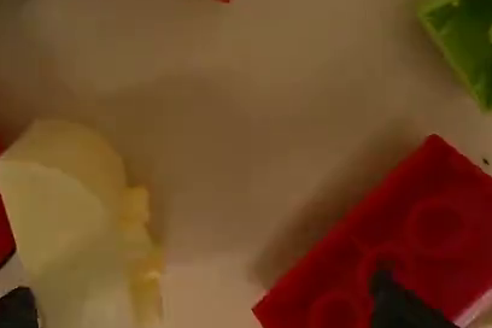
Would cropping away the left half of the photo leave the red block @ x=416, y=262 in it?
Answer: Yes
If the red block @ x=416, y=262 were knocked directly away from the rounded yellow block @ x=69, y=238, would it slide toward the right or left edge of the picture?
Answer: Right
